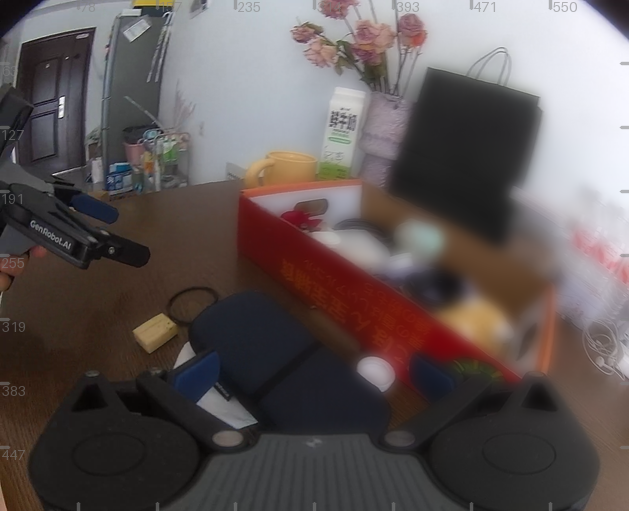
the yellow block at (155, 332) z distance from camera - 0.20 meters
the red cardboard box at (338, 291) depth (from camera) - 0.23 meters
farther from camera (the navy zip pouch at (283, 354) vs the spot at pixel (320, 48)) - the spot at pixel (320, 48)
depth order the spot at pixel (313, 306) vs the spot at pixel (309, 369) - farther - the spot at pixel (313, 306)
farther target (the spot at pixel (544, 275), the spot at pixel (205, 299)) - the spot at pixel (544, 275)
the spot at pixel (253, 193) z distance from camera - 0.31 meters
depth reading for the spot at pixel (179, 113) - 1.64 meters
